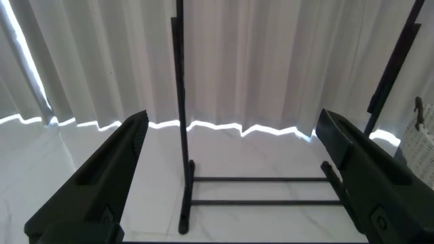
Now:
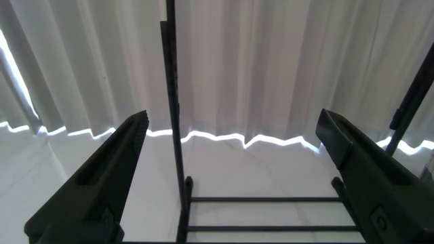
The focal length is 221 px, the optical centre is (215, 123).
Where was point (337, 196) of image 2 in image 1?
[325, 176]
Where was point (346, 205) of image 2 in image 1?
[333, 184]
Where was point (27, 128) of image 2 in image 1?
[39, 119]
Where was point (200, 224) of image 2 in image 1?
[202, 198]
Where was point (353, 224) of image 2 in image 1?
[338, 199]
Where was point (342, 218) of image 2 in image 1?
[328, 195]
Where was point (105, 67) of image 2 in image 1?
[114, 61]
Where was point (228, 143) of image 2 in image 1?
[226, 132]
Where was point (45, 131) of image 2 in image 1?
[56, 121]
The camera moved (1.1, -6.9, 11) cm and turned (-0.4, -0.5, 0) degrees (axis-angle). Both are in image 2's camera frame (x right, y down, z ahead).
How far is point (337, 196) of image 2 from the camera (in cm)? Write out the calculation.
Same point in image 1: (325, 176)
Lens distortion: small
Corrected for the turn = (325, 176) rotated by (0.4, 0.5, 0) degrees = (327, 175)
Disparity in y = 175 - 196 = -21 px
Pixels from centre = 175 - 123 = 52 px
Depth = (focal length * move down - pixels from centre * move ahead) / disparity = (221 * (-6.9) - 52 * 11) / (-21) = (-1524.9 - 572) / (-21) = -2096.9 / (-21) = 99.9 cm
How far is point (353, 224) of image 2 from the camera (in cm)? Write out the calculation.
Same point in image 1: (338, 199)
Lens distortion: small
Corrected for the turn = (338, 199) rotated by (0.4, 0.5, 0) degrees = (340, 198)
Disparity in y = 198 - 224 = -26 px
Pixels from centre = 198 - 123 = 75 px
Depth = (focal length * move down - pixels from centre * move ahead) / disparity = (221 * (-6.9) - 75 * 11) / (-26) = (-1524.9 - 825) / (-26) = -2349.9 / (-26) = 90.4 cm
